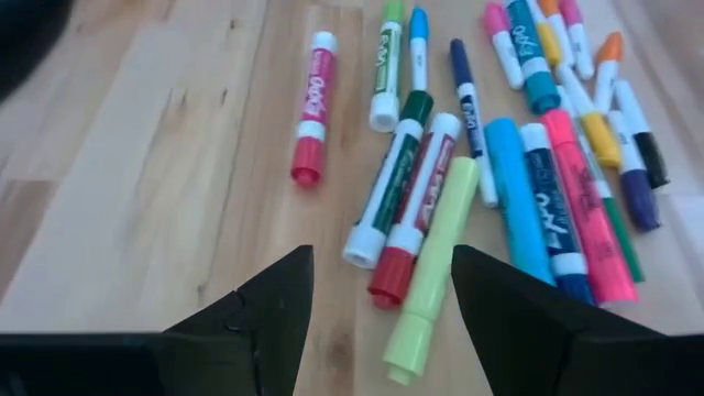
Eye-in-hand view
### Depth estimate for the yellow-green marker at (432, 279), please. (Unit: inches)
Roughly 6.7 in from the viewpoint.

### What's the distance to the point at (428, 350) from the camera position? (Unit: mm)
Its depth is about 167 mm.

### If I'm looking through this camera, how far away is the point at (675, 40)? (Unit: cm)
28.0 cm from the camera.

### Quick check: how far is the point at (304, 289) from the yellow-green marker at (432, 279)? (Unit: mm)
95 mm or so.

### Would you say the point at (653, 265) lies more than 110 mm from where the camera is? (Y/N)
Y

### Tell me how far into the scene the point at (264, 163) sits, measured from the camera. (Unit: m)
The depth is 0.217 m.

